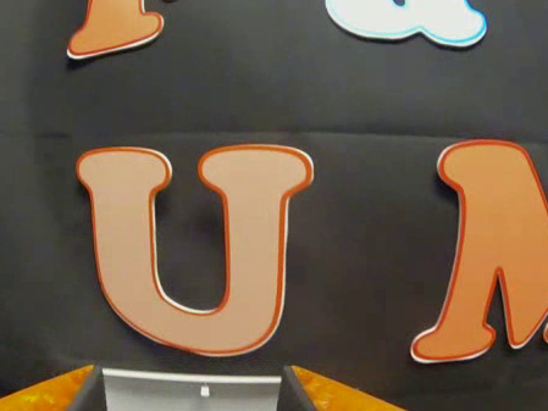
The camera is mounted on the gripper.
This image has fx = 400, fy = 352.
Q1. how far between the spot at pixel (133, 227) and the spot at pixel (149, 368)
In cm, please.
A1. 21.6 centimeters.

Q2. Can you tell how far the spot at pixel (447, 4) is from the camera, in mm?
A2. 429 millimeters.

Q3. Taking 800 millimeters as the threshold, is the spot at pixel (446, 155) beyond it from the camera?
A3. No.

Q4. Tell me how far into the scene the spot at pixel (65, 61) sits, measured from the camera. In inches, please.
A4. 18.8 inches.

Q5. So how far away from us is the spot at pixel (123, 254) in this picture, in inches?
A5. 18.0 inches.

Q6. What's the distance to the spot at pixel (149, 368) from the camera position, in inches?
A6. 17.8 inches.

